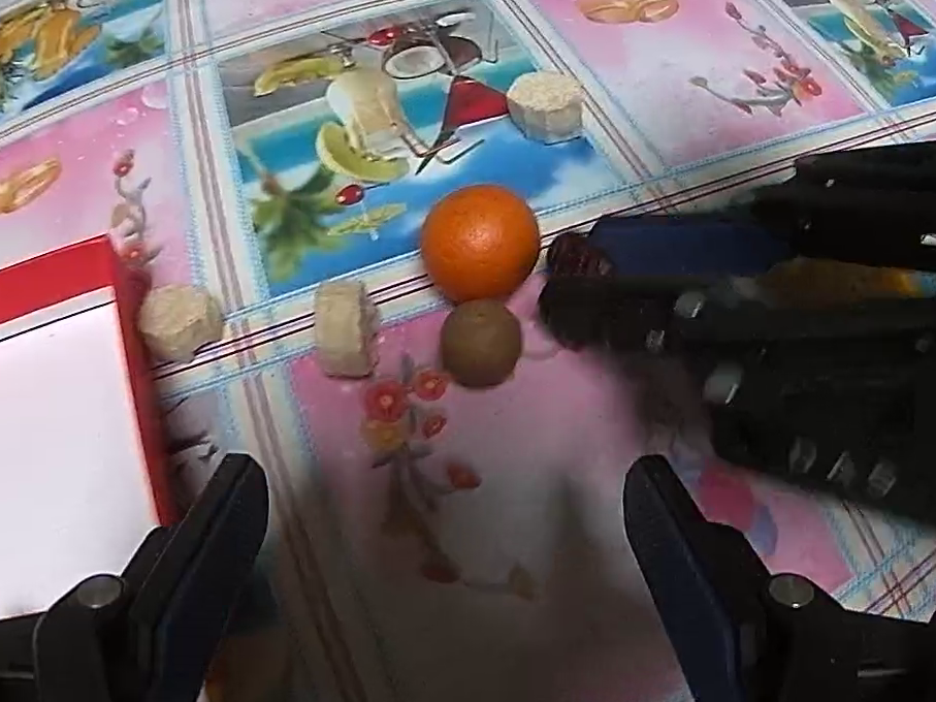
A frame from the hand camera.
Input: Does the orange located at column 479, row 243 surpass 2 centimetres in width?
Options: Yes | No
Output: Yes
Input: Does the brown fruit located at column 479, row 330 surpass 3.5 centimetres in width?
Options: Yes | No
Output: No
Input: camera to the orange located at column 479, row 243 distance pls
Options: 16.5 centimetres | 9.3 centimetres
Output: 16.5 centimetres
